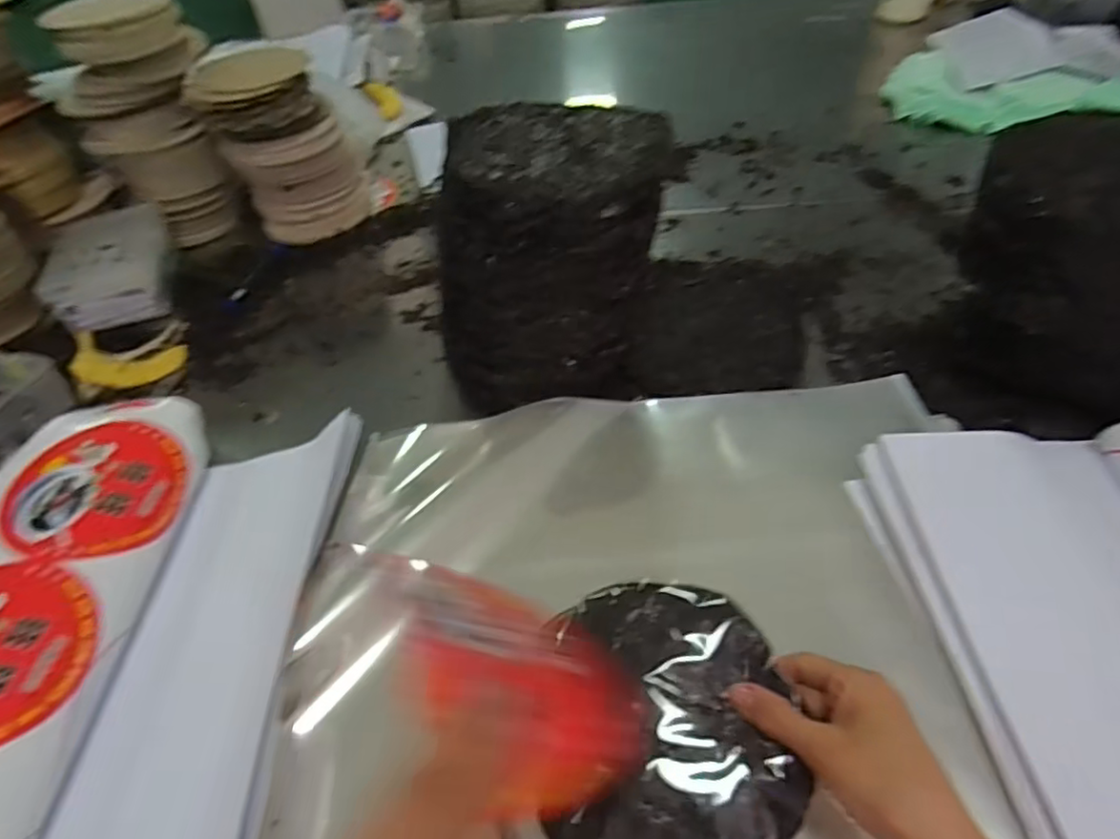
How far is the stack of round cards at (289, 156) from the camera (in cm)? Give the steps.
Edges: (229, 49), (342, 233)
Physical size ≈ 29.0 cm
Size in pixels = sqrt((342 - 229)^2 + (233 - 49)^2) = 216 px
Focal length ≈ 630 px
Depth = focal length * physical size / size in pixels = 630 * 29.0 / 216 = 84.6 cm
